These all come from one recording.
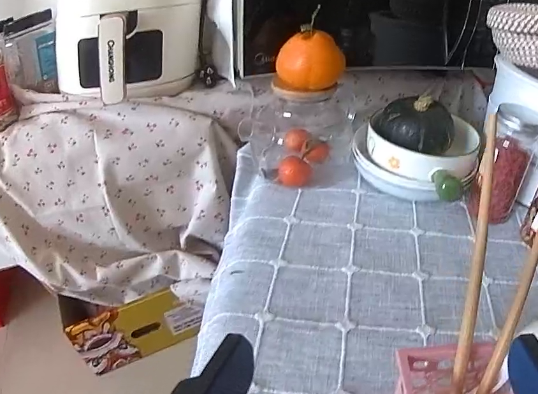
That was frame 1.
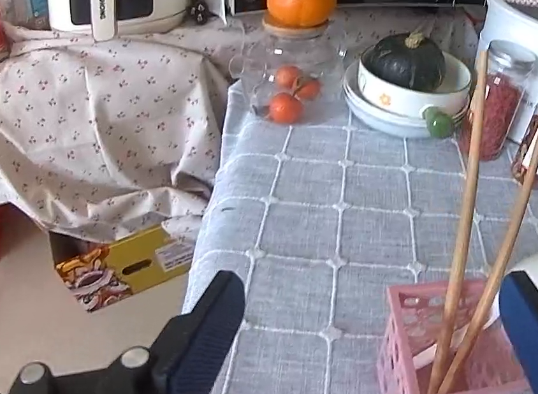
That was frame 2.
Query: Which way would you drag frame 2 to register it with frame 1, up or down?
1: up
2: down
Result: 2
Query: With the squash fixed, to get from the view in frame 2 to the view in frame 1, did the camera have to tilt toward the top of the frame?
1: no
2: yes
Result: 2
